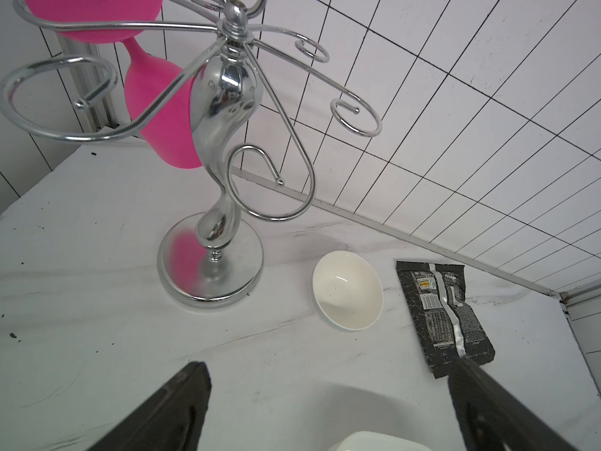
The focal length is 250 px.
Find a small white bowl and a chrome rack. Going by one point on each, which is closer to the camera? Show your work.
Small white bowl: at (347, 294), depth ≈ 43.6 cm
Chrome rack: at (218, 156), depth ≈ 23.0 cm
Depths: 23.0 < 43.6
Answer: chrome rack
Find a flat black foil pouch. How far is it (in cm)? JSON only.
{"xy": [445, 316], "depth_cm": 48.9}
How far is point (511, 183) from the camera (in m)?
0.490
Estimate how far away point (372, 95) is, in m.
0.402
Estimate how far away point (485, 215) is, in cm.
55.3
